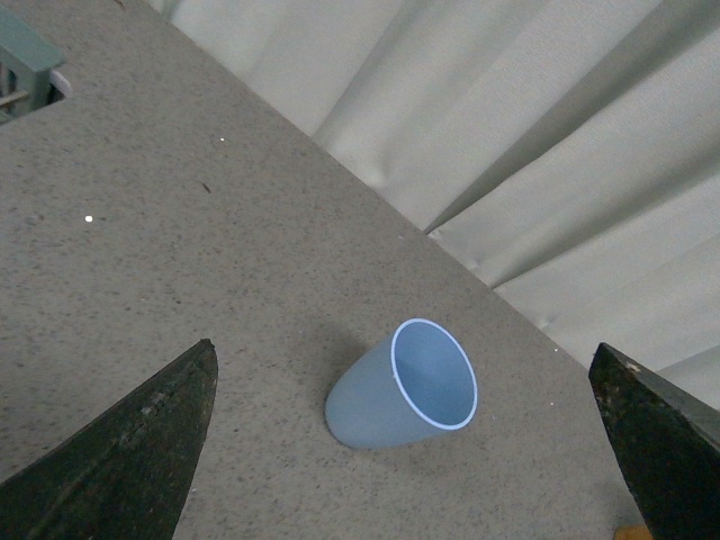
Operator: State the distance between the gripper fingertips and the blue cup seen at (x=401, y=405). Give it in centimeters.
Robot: The separation between the fingertips and the blue cup seen at (x=401, y=405) measures 19.3 centimeters.
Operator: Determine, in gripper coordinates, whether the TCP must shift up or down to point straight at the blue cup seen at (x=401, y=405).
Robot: To aim directly at the blue cup seen at (x=401, y=405), the end effector must shift, in its own frame, down.
